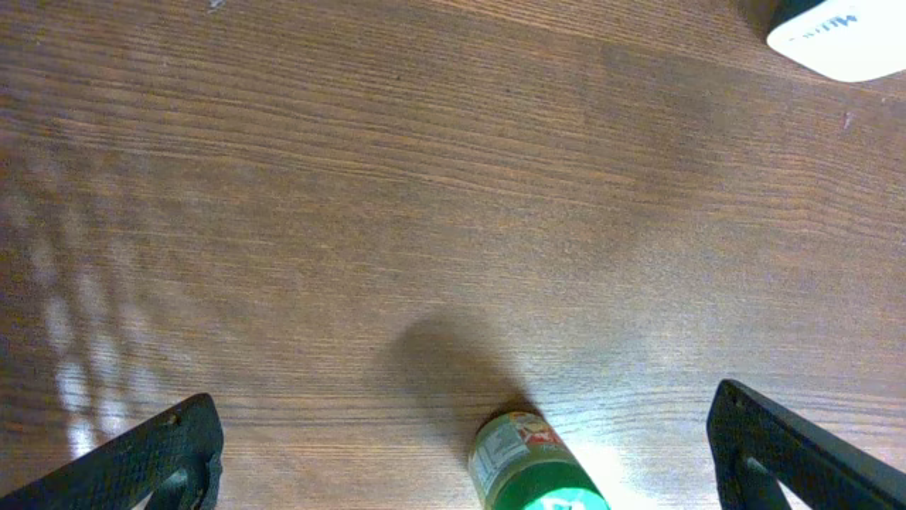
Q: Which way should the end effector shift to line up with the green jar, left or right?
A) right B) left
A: A
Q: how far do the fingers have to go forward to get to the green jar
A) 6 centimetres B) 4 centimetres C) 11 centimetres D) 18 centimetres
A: C
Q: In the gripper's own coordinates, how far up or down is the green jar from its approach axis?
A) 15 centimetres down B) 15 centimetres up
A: A
